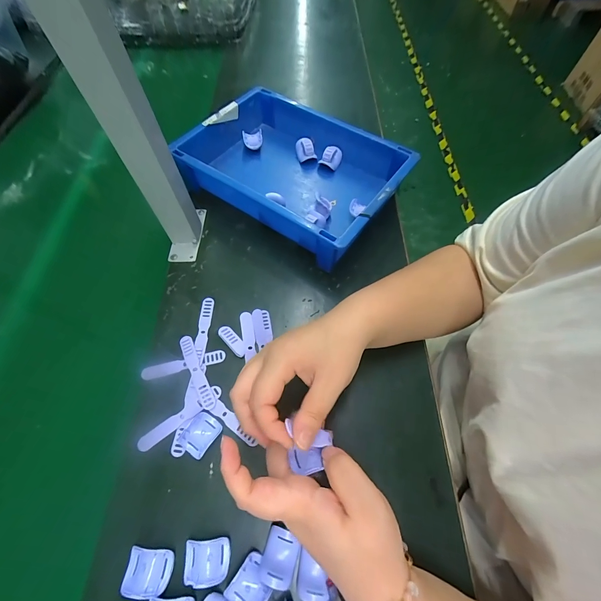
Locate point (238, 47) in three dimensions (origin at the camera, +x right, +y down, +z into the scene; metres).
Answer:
(-0.162, -0.662, 0.767)

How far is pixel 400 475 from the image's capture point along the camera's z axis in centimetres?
29.3

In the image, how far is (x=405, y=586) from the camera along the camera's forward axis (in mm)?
188

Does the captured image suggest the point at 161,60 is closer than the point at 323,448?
No

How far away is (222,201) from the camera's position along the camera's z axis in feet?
1.508

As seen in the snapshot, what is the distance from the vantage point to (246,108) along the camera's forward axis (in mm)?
496

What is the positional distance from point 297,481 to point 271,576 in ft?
0.357

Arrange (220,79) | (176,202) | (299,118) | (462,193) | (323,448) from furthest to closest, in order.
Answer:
(462,193)
(220,79)
(299,118)
(176,202)
(323,448)

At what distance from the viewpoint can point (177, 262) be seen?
1.344 ft

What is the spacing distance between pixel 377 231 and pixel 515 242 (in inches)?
7.33

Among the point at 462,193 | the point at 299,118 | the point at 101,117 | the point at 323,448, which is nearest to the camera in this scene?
the point at 323,448

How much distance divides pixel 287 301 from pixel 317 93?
1.975ft

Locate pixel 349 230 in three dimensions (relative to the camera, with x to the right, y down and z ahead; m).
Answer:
(0.058, -0.083, 0.349)

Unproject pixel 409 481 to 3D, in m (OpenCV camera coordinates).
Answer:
(0.108, 0.179, 0.290)

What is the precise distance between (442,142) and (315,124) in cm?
171.2

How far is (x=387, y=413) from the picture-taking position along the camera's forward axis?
0.320 meters

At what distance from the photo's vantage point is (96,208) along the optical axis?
78.9cm

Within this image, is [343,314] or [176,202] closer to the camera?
[343,314]

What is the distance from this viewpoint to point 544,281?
239 millimetres

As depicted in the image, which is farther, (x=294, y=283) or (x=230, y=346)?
(x=294, y=283)

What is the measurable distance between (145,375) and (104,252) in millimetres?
656

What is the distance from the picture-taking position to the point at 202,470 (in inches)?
11.39

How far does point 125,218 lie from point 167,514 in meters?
0.793
